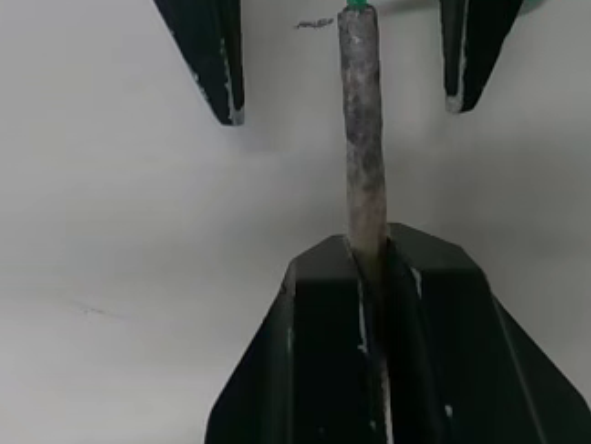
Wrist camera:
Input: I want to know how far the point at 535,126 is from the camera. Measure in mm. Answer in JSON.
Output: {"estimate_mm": 116}
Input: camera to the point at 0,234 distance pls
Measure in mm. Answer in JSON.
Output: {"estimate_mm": 121}
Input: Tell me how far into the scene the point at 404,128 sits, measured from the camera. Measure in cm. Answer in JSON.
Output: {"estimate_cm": 11.6}
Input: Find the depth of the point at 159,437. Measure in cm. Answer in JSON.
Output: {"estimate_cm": 11.7}
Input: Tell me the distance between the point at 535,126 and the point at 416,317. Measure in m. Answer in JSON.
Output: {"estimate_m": 0.056}
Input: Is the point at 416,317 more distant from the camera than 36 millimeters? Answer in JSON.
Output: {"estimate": true}
